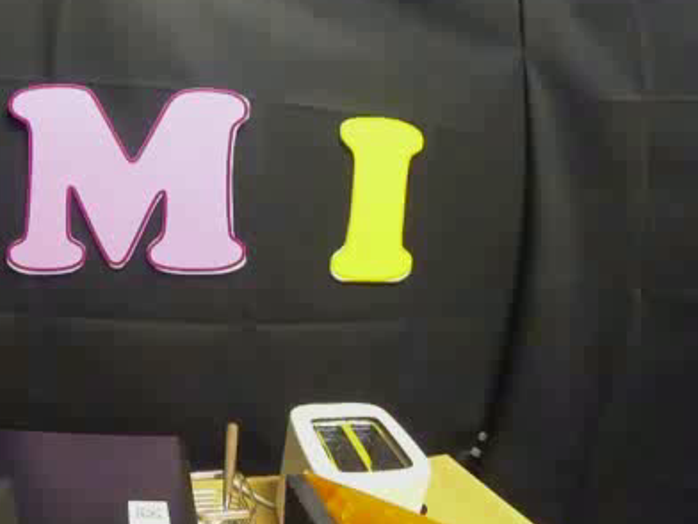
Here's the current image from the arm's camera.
Question: Need depth of the toaster at (357, 455) from the camera. A rough figure will do.
Answer: 587 millimetres

Question: Is it the case that the spot at (70, 330) lies farther from the camera than the spot at (446, 90)? (Y/N)
Answer: N

Question: Work out how far the spot at (365, 40) is from the camera's viewpoint. A rough figure will do.
Answer: 1000 millimetres

Question: Distance from camera to the spot at (129, 337): does it exceed 1600 millimetres? (Y/N)
Answer: N

Question: Less than 700 millimetres between the lens and the spot at (456, 303)? (Y/N)
Answer: N

Question: How much distance separates the camera from the spot at (31, 275)? A rough figure will do.
Answer: 753 millimetres

Question: How far off is the spot at (271, 362) from whoever took this picture? A rough figure will do.
Answer: 948 millimetres

Question: Next, the distance between the spot at (31, 275) and the toaster at (357, 455). A rough figure will do.
Answer: 542 millimetres

